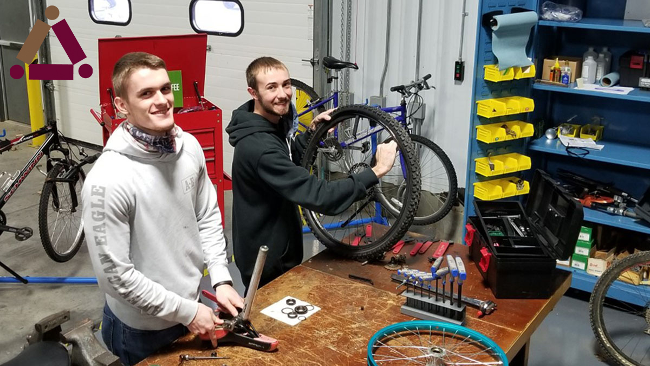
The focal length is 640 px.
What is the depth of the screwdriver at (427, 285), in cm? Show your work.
Edge pixels: (430, 273), (428, 296)
Actual size across the line of sight ≈ 8.2 cm
Apparent size = sqrt((430 - 428)^2 + (296 - 273)^2) = 23 px
Distance from the camera = focal length * actual size / apparent size = 640 * 8.2 / 23 = 228.2 cm
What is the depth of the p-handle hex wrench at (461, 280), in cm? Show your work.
Edge pixels: (458, 256), (461, 305)
Actual size across the line of sight ≈ 16.0 cm
Apparent size = sqrt((461 - 458)^2 + (305 - 256)^2) = 49 px
Distance from the camera = focal length * actual size / apparent size = 640 * 16.0 / 49 = 209.0 cm
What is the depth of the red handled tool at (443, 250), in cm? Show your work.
Edge pixels: (447, 241), (435, 258)
Actual size across the line of sight ≈ 9.0 cm
Apparent size = sqrt((447 - 435)^2 + (258 - 241)^2) = 21 px
Distance from the camera = focal length * actual size / apparent size = 640 * 9.0 / 21 = 274.3 cm
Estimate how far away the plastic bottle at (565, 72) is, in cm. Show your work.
Edge pixels: (565, 60), (565, 85)
Actual size across the line of sight ≈ 14.6 cm
Apparent size = 85 - 60 = 25 px
Distance from the camera = focal length * actual size / apparent size = 640 * 14.6 / 25 = 373.8 cm
